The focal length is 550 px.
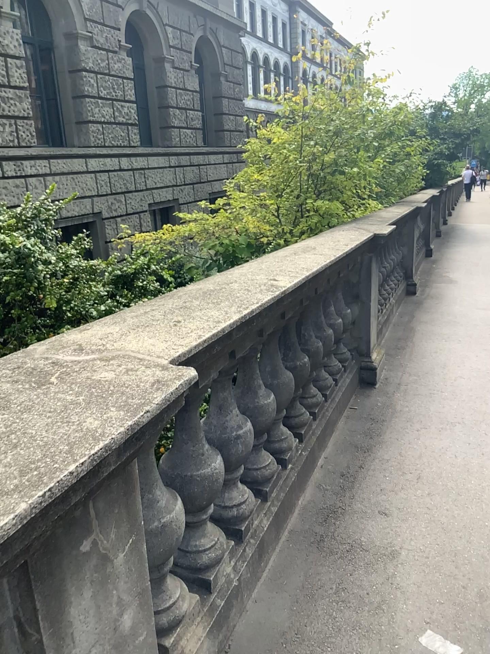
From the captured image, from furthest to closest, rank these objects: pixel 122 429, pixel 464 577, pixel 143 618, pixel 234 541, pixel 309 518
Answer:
pixel 309 518 → pixel 464 577 → pixel 234 541 → pixel 143 618 → pixel 122 429

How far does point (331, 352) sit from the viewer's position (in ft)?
10.6

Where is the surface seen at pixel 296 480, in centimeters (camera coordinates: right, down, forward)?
(23, 69, 236)

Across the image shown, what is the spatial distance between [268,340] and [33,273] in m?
0.98

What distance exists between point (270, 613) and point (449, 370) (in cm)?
275

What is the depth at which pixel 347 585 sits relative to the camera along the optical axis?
193 cm

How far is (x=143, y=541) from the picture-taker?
1095 millimetres

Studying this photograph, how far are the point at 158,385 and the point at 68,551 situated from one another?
0.29 metres

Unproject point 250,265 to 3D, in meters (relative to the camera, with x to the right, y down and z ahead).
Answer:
(0.02, -0.21, 2.10)

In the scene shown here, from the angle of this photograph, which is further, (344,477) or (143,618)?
(344,477)

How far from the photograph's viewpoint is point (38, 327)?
7.31 ft

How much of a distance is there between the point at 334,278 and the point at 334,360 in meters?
0.50

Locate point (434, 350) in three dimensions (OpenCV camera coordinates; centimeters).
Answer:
(158, 25, 455)

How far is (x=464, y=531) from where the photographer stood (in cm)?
220

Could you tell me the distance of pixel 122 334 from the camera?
117cm

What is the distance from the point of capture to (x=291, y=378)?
8.08 ft

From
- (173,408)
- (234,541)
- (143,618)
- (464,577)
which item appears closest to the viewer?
(173,408)

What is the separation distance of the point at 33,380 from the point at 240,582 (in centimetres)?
120

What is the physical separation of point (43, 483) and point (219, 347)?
2.96 feet

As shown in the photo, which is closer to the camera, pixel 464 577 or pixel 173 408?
pixel 173 408

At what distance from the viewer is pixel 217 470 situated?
1.61m

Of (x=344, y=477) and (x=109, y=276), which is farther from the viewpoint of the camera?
(x=109, y=276)

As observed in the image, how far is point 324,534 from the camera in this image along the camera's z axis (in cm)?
221
